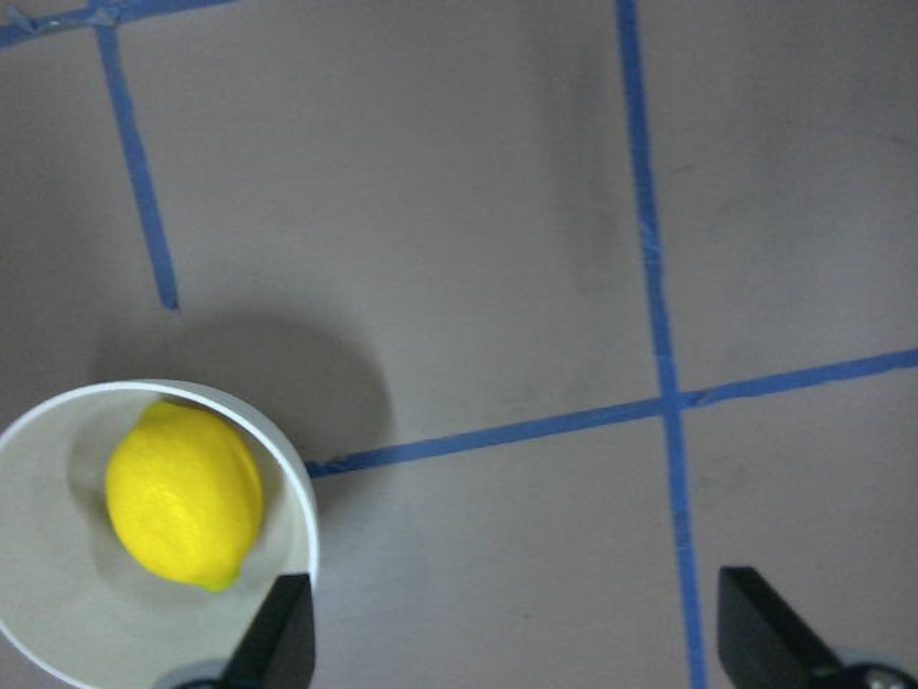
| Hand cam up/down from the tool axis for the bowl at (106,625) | down |
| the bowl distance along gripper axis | 15.6 centimeters |
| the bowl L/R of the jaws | left |
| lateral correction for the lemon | left |
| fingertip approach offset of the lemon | 13.3 centimeters |
